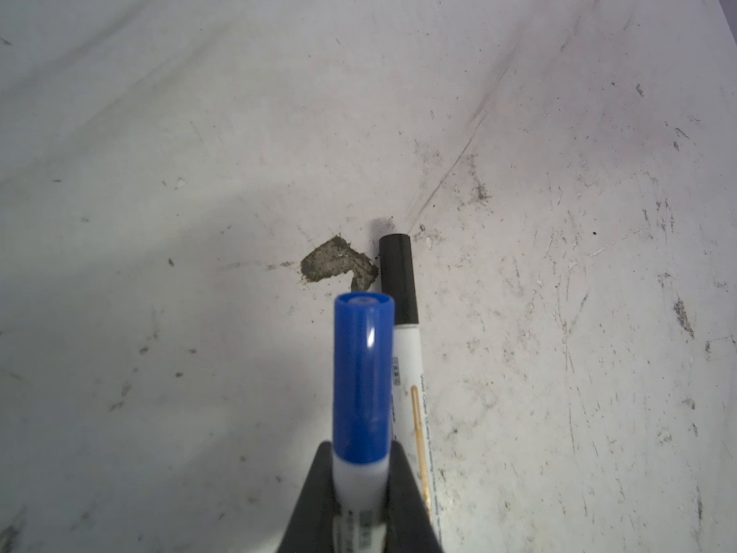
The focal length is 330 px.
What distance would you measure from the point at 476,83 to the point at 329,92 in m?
0.09

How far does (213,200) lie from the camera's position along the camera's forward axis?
0.379 feet

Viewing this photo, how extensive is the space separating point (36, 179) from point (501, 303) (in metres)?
0.18

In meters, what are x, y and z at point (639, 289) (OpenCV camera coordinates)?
(0.177, 0.008, 0.218)

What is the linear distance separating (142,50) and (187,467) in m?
0.13

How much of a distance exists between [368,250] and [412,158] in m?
0.05

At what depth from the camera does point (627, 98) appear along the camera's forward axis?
258 millimetres

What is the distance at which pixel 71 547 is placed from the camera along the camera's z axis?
0.279 feet

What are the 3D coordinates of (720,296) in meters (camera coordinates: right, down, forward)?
(0.277, 0.014, 0.264)

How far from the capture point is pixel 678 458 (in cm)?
20.2

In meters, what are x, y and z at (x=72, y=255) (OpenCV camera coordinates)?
(-0.089, -0.006, 0.096)

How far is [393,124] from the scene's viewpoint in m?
0.16

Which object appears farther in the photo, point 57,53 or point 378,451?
point 57,53

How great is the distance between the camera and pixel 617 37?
10.63 inches

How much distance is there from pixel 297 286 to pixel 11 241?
0.08m

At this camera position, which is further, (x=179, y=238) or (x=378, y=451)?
(x=179, y=238)

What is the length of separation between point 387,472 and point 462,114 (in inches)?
6.54

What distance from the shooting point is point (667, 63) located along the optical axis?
11.94 inches

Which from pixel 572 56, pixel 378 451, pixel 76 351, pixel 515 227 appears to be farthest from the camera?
pixel 572 56

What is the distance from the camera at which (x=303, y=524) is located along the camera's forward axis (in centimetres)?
6.6

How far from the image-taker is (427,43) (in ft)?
0.57

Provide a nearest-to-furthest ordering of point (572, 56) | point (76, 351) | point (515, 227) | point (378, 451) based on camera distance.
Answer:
point (378, 451), point (76, 351), point (515, 227), point (572, 56)
